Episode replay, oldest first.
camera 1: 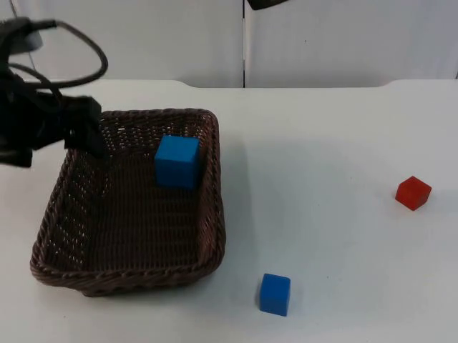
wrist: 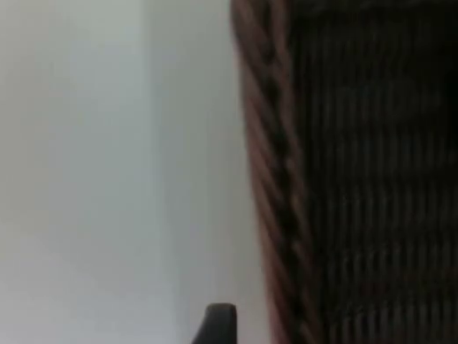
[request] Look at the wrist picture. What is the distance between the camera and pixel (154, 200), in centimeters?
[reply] About 22.3 cm
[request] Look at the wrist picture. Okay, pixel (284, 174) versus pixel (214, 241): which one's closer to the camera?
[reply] Pixel (284, 174)
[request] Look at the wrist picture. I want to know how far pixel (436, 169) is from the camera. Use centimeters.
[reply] About 23.8 cm
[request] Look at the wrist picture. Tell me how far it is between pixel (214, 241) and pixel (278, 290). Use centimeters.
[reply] About 6.9 cm
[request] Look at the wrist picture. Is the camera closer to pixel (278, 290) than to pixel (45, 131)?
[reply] Yes
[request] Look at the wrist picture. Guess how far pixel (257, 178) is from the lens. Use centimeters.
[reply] About 16.4 cm
